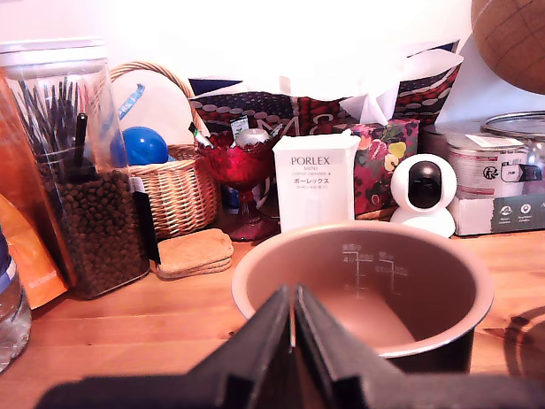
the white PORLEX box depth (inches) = 18.1
